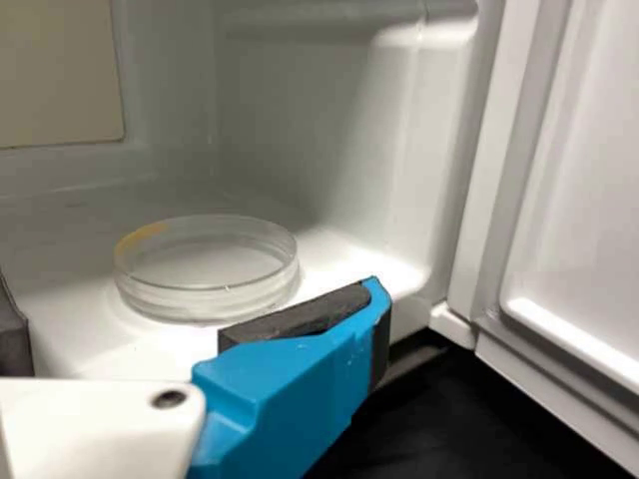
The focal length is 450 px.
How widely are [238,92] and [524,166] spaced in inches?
10.12

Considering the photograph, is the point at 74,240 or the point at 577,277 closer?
the point at 577,277

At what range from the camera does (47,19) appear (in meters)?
0.324

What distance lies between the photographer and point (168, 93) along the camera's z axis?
393 millimetres

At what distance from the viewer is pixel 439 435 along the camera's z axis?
24.4 cm

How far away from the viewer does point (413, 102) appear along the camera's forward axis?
23.5 centimetres

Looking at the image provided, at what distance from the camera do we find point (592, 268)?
182mm

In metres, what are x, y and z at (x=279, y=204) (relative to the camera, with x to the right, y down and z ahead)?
(-0.030, -0.026, 0.361)

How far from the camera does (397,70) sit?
0.239 m

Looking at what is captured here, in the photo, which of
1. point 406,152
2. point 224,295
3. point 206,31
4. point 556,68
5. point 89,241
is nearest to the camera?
point 556,68

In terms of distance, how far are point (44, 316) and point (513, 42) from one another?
24.5 cm

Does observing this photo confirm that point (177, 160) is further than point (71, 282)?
Yes

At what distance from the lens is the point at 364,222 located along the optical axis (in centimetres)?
28.5

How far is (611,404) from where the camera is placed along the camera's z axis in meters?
0.179

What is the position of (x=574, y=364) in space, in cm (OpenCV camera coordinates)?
(10.9, 5.5, 19.1)

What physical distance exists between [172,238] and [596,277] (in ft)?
0.747

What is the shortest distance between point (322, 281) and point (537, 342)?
0.110 m

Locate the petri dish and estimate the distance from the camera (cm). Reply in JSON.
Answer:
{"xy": [206, 264], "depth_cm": 26.5}
